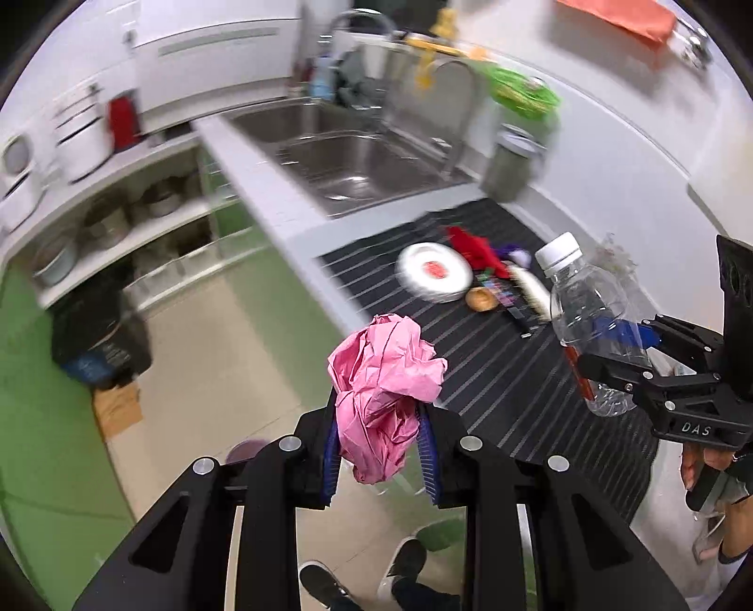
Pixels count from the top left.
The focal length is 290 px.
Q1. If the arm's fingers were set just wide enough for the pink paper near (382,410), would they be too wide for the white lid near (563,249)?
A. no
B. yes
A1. B. yes

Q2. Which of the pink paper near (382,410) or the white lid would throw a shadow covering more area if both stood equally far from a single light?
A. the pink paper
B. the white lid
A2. A. the pink paper

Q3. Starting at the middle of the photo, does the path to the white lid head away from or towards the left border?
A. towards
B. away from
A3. B. away from

